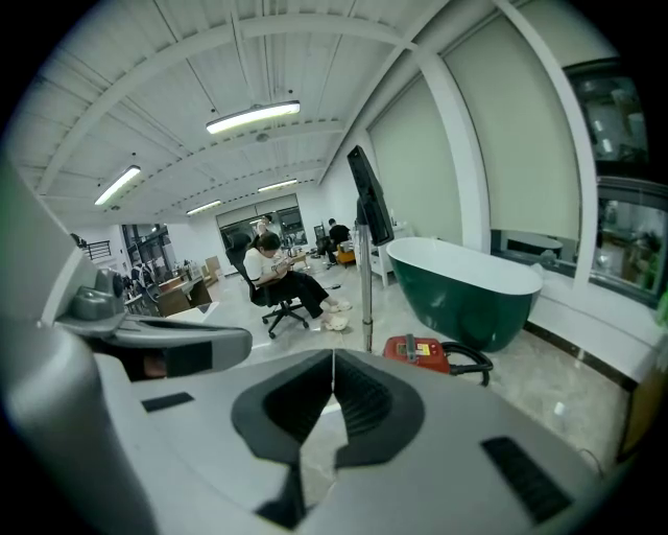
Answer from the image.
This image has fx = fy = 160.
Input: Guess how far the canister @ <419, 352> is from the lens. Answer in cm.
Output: 54.4
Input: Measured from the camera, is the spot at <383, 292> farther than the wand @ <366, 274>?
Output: yes
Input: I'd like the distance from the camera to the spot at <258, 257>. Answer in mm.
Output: 1304
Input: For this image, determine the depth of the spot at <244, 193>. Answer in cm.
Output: 426.2
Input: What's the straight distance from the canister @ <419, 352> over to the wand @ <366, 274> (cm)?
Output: 40.8
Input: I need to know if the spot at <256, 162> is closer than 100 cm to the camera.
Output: no
